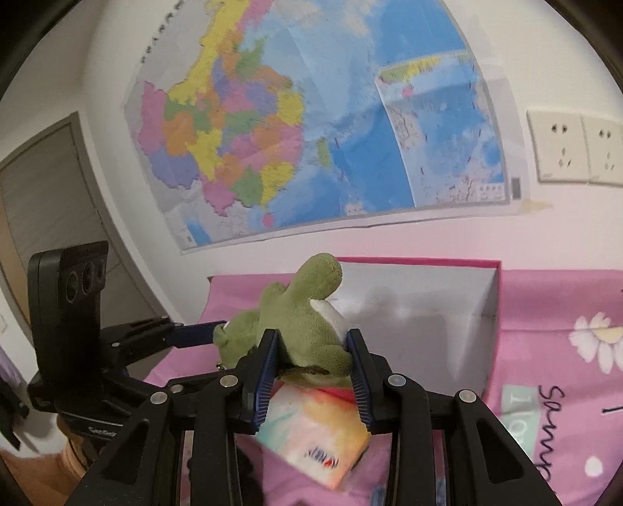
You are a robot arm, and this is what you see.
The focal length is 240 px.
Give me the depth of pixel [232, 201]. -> The camera is 469 millimetres from pixel [232, 201].
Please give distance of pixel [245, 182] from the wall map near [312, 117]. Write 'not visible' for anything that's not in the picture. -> 191 millimetres
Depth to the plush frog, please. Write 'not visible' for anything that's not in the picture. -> The depth is 120 millimetres.
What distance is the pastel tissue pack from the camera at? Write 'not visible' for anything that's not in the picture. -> 189 millimetres.
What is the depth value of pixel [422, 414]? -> Roughly 61 millimetres from the viewpoint.
